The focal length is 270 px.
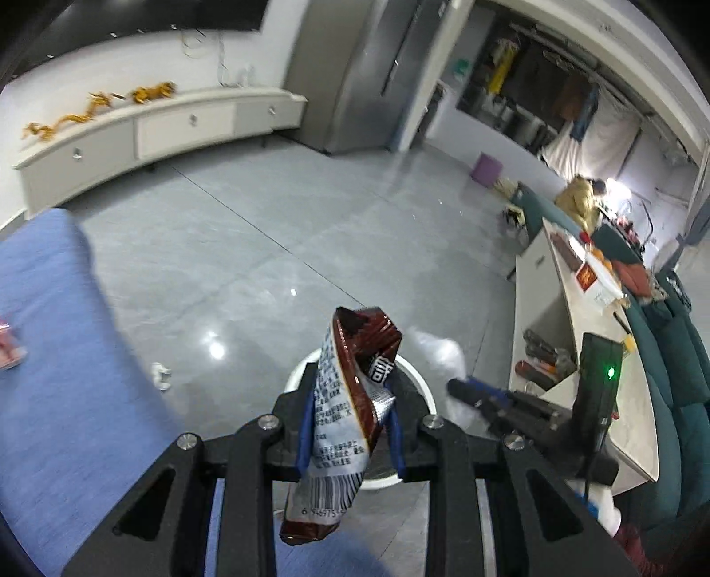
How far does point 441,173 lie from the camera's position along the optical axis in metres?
2.44

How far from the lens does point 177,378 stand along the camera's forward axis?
0.56m

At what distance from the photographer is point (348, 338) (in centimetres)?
10.8

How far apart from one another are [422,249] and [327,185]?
642 millimetres

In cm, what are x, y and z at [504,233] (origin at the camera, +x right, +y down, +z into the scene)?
(125.6, -53.4, 193.1)

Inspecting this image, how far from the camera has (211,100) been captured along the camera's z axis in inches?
39.60

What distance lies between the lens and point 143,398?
48.7cm

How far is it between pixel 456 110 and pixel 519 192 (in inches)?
56.76

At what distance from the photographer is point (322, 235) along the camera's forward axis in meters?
1.11

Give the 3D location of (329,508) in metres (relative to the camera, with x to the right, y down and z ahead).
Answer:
(-0.008, 0.076, 0.078)

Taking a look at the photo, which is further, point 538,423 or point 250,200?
point 250,200

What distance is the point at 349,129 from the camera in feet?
5.62

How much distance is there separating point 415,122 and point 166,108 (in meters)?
2.30

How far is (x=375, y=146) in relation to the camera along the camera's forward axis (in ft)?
7.10

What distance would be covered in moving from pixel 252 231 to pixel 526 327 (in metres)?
1.10

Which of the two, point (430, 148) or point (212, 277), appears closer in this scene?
point (212, 277)

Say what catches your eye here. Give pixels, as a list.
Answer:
- blue carpeted worktop [53,355]

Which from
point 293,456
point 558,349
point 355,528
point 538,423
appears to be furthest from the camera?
point 558,349
